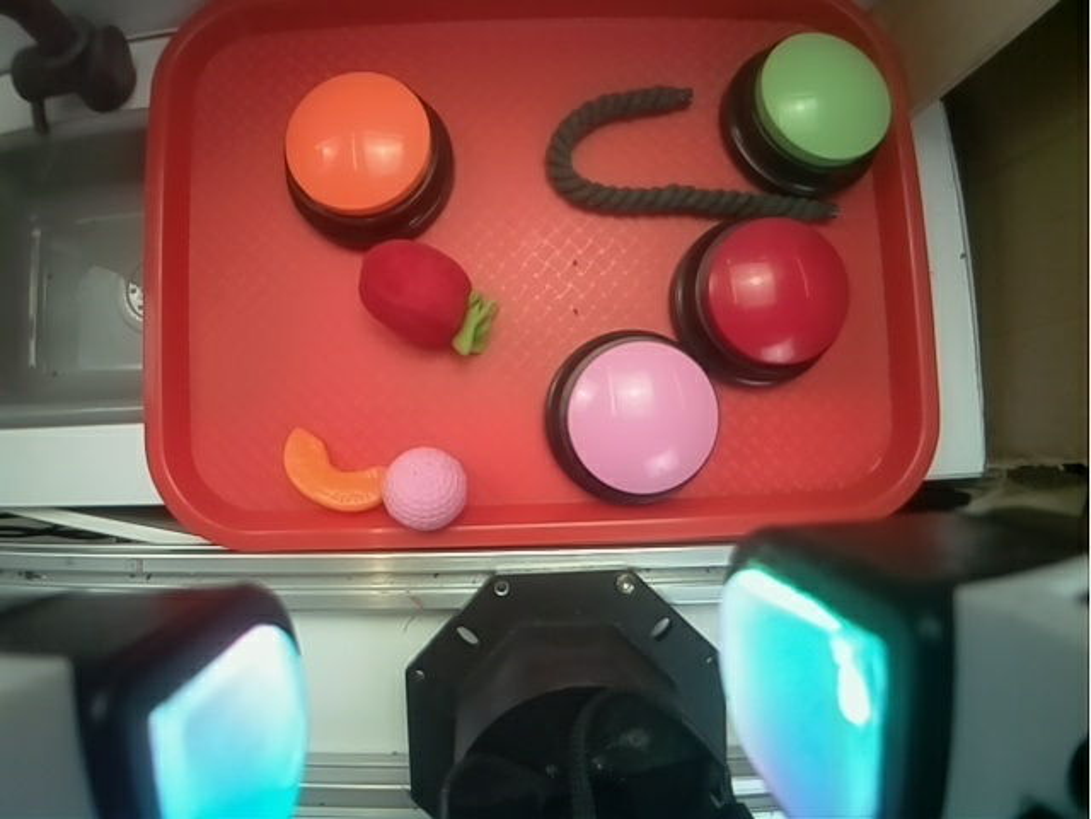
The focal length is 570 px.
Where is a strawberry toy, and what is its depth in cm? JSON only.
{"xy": [415, 292], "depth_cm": 25.0}
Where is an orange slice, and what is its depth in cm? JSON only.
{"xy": [324, 475], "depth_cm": 28.4}
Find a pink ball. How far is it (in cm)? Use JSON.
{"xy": [425, 488], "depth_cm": 26.8}
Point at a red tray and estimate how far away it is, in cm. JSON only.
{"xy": [222, 495], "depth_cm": 29.0}
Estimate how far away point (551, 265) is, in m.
0.291
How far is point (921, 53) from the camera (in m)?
0.271
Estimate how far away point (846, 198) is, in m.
0.296
